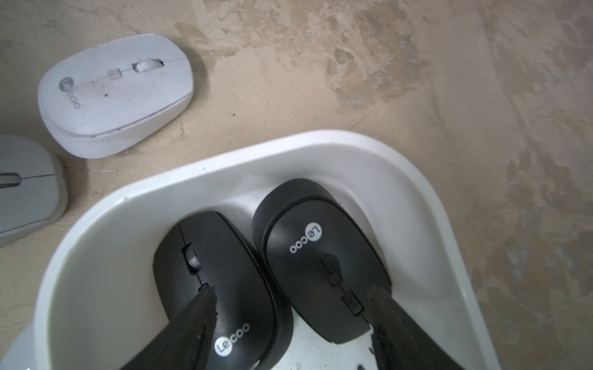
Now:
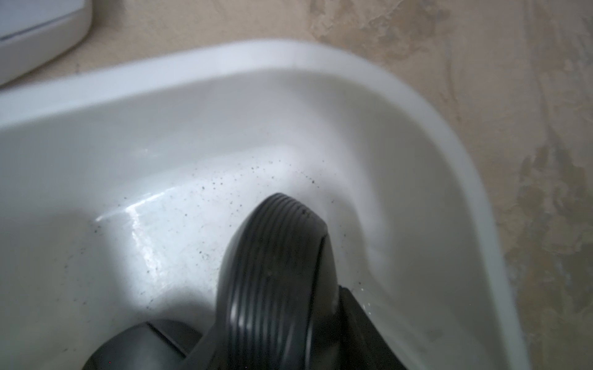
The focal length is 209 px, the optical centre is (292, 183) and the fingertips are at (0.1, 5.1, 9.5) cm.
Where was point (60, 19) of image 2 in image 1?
[176, 102]
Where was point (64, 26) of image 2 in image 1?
[177, 106]
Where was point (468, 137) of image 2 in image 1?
[457, 149]
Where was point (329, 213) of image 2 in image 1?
[350, 208]
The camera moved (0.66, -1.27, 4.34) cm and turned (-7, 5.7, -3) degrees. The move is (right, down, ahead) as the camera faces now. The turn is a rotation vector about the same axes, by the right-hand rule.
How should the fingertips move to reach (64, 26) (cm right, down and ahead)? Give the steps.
Same point in image 1: (177, 106)
Lens distortion: small
Without the rotation = (177, 106) rotated by (7, -5.7, 3) degrees = (146, 62)
Disparity in x = 146 - 64 = 82 px
Pixels from centre = 146 - 292 = -146 px
Depth = (focal length · move right - pixels from centre · move ahead) / disparity = (209 · 0.66 - (-146) · 4.34) / 82 = (137.94 - (-633.64)) / 82 = 771.58 / 82 = 9.4 cm
Right of the camera ≈ -10.4 cm
Down from the camera ≈ -6.6 cm
Offset = (right, down, depth) - fingertips = (-10.4, -6.6, 9.4) - (0.1, 5.1, 9.5) = (-10.5, -11.7, -0.1) cm
Would closing now pinch that exact spot? no
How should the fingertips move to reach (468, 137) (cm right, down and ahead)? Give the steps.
Same point in image 1: (457, 149)
Lens distortion: small
Without the rotation = (457, 149) rotated by (7, -5.7, 3) degrees = (431, 133)
Disparity in x = 431 - 468 = -37 px
Pixels from centre = 431 - 292 = 139 px
Depth = (focal length · move right - pixels from centre · move ahead) / disparity = (209 · 0.66 - 139 · 4.34) / (-37) = (137.94 - 603.26) / (-37) = -465.32 / (-37) = 12.6 cm
Right of the camera ≈ 10.7 cm
Down from the camera ≈ -2.6 cm
Offset = (right, down, depth) - fingertips = (10.7, -2.6, 12.6) - (0.1, 5.1, 9.5) = (10.6, -7.7, 3.1) cm
Would closing now pinch that exact spot? no
